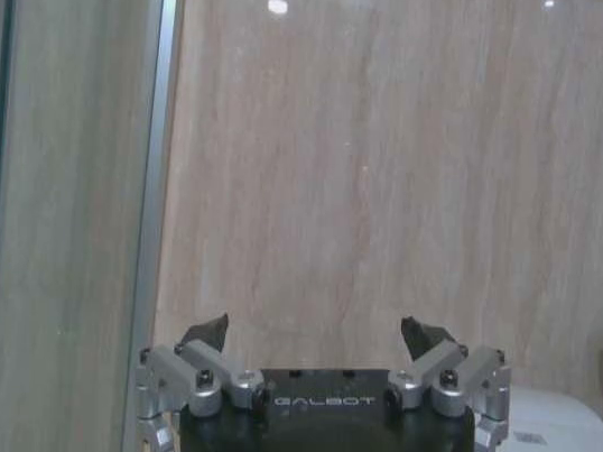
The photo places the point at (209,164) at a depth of 0.684 meters.
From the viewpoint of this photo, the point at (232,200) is 0.688 meters away.
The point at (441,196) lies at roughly 0.731 meters from the camera.
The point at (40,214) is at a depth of 0.607 meters.
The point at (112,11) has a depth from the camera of 0.587 meters.
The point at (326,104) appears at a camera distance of 0.699 meters.
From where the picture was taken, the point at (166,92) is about 0.643 meters away.
